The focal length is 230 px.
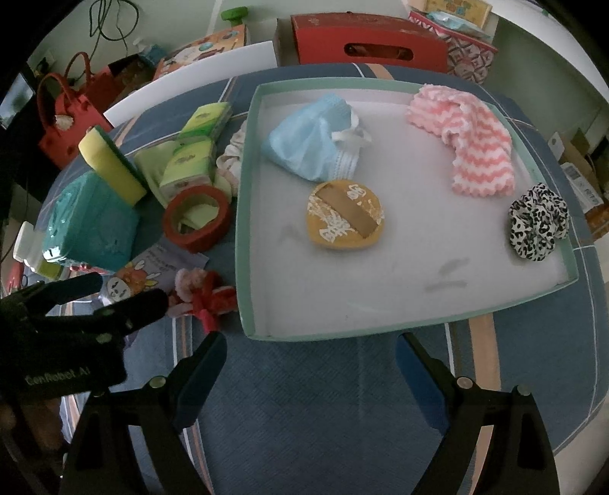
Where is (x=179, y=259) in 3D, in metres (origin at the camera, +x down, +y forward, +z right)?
(-0.007, 0.168, -0.104)

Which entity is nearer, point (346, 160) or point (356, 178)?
point (346, 160)

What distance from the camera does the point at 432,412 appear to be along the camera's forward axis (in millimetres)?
65

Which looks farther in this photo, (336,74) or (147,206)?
(336,74)

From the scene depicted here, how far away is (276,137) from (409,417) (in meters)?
0.220

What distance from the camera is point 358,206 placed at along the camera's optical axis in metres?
0.141

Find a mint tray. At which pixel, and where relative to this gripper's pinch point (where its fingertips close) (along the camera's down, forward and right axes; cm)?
(245, 213), offset (-7.1, 1.2, -4.1)

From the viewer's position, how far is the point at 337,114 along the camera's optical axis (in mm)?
151

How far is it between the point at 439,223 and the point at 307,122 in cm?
12.5

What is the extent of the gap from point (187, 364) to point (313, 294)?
89 mm

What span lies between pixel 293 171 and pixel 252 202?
0.122ft

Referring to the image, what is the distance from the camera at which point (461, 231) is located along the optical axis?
0.498 ft

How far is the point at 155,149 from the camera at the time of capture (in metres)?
0.205

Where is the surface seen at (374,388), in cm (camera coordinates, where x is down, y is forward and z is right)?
(7.7, 13.1, 4.2)

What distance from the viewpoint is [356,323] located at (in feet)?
0.464

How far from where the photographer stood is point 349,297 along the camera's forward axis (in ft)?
0.478

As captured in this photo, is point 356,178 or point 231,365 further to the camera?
point 356,178

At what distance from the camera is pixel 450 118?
0.153 metres
